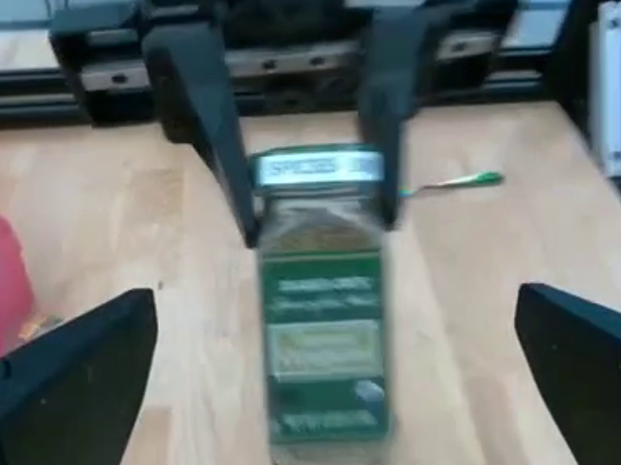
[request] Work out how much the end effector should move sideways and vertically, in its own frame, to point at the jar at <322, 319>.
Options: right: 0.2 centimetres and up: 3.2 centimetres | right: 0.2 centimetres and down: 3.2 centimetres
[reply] right: 0.2 centimetres and down: 3.2 centimetres
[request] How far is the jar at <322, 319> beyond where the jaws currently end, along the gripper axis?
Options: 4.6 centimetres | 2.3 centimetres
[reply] 4.6 centimetres
